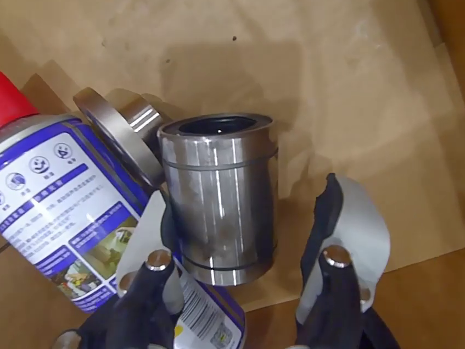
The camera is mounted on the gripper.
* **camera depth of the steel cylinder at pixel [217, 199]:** 9.6 cm
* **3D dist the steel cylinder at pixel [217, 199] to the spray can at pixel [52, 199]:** 6.9 cm
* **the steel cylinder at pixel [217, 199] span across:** 4.1 cm
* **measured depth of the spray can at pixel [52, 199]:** 10.6 cm
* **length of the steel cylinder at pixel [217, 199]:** 7.2 cm
